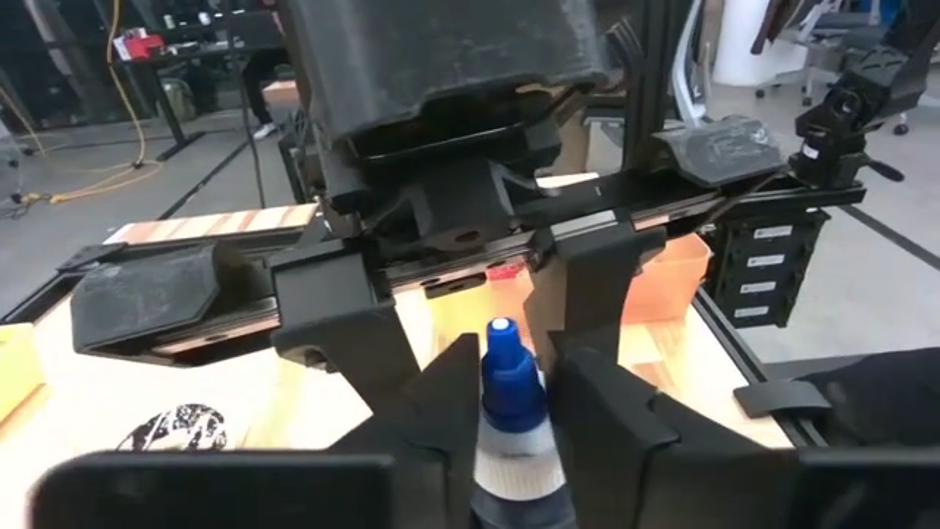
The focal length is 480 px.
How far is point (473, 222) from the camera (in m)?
0.106
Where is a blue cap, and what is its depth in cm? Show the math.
Pixel: (514, 391)
Opposite edges: (514, 322), (514, 432)
Size in the image = 432 − 322 = 110 px
True size ≈ 2.3 cm
Distance = focal length × true size / size in the image = 480 × 2.3 / 110 = 10.0 cm
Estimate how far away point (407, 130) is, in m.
0.081
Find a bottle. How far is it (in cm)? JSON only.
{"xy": [520, 500], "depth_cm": 10.1}
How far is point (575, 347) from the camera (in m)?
0.095
